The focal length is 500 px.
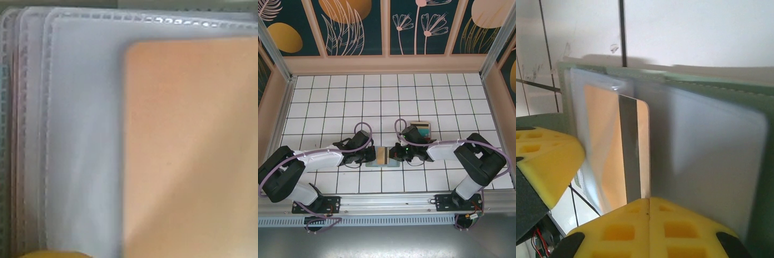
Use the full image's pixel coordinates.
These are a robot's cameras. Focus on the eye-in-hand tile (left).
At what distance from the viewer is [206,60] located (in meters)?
0.097

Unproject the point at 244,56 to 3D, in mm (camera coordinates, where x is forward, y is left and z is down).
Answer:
(102, -22, -14)

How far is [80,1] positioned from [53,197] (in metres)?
0.040

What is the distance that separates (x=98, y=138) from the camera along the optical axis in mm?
90

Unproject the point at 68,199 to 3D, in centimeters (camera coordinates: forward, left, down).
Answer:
(9.0, 1.1, 1.3)

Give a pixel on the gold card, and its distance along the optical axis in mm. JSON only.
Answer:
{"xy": [202, 193], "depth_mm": 103}

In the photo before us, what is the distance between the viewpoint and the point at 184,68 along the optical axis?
9.6cm

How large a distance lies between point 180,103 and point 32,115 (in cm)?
2.9

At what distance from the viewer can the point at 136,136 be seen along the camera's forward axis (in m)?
0.094

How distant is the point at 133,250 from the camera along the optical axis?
9.8cm

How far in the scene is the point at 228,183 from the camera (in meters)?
0.106

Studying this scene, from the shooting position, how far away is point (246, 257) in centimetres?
11.4

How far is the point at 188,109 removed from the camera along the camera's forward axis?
0.098m

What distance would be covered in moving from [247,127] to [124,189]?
3.0 cm

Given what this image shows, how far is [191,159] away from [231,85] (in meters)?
0.017
